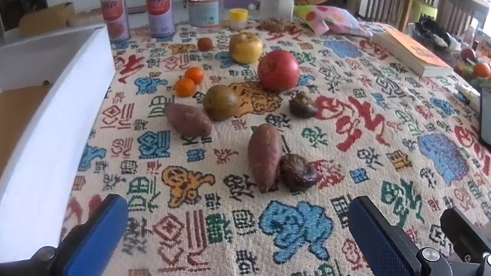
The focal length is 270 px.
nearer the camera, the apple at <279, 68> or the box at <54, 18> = The apple.
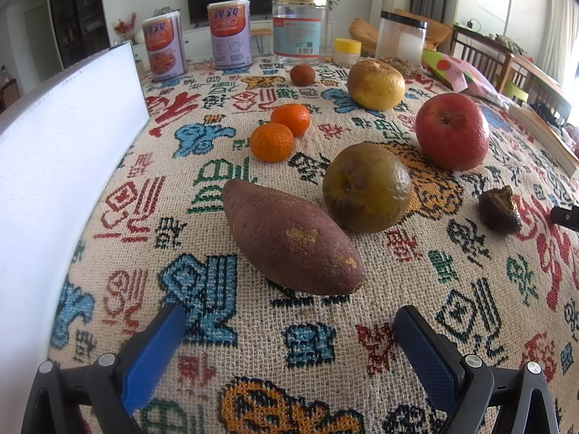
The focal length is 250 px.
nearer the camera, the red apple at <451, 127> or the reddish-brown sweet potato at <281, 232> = The reddish-brown sweet potato.
